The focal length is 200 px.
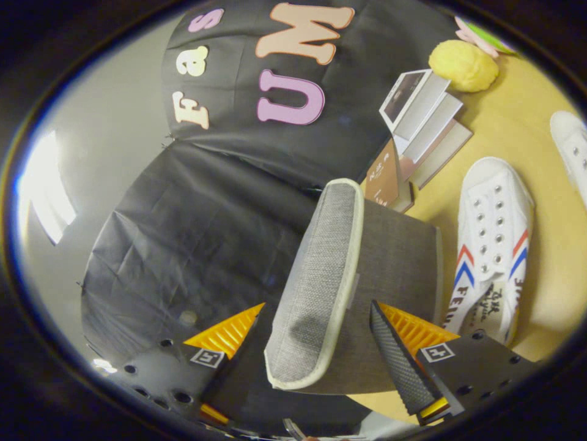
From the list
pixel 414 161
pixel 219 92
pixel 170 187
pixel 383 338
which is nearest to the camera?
pixel 383 338

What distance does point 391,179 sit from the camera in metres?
0.415

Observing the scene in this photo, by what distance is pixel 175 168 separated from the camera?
1222 mm

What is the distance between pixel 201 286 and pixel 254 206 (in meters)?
0.555

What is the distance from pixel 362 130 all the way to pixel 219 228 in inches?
34.65

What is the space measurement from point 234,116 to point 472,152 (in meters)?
1.142

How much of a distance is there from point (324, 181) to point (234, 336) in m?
1.061

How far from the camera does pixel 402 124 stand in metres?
0.277

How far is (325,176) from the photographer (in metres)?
1.069

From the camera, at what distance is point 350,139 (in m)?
0.844

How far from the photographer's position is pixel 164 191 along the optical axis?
43.64 inches

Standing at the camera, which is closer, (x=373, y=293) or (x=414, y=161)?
(x=373, y=293)

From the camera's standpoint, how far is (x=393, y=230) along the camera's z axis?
210mm

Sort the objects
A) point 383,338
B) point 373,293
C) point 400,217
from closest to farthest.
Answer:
point 383,338, point 373,293, point 400,217

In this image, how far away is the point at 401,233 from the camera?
212mm

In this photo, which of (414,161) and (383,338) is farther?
(414,161)

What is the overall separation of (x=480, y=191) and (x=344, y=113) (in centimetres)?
79.1

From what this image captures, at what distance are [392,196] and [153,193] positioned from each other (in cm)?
136.4

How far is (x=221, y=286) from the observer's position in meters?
0.842

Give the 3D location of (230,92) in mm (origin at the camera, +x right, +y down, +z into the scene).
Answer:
(-368, -778, 826)

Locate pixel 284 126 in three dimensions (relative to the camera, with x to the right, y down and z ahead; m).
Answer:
(-0.061, -0.550, 0.926)

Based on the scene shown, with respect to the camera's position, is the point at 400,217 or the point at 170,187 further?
the point at 170,187

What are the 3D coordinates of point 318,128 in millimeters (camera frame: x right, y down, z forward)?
(106, -503, 863)
